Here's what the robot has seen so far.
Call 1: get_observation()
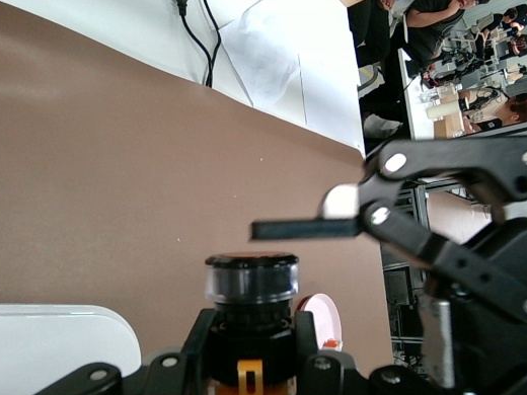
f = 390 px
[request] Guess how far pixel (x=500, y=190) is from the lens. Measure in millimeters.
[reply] 156
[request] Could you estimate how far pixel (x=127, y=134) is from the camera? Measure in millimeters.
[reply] 592
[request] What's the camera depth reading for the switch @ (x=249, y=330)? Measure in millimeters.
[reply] 134
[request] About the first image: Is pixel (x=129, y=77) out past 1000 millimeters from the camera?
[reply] No
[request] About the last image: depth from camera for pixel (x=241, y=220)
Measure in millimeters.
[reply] 763
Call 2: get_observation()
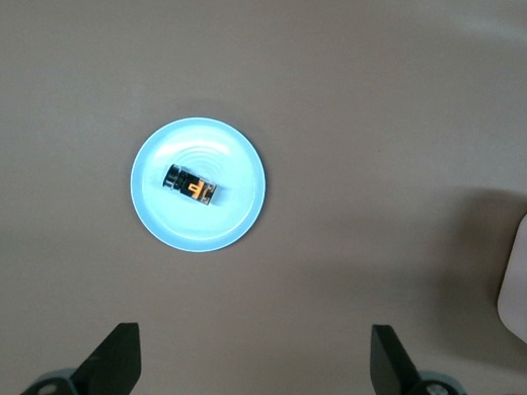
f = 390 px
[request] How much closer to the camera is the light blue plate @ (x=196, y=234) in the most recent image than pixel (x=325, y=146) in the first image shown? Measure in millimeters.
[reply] 531
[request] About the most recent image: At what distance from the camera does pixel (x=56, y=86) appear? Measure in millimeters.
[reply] 559
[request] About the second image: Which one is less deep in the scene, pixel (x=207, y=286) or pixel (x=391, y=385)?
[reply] pixel (x=391, y=385)
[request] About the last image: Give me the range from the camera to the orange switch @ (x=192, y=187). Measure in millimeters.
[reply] 525
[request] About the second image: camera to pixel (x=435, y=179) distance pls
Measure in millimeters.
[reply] 557
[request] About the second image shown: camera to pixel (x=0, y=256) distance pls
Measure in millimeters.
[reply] 574
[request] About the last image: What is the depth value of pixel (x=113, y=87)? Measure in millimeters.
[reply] 558
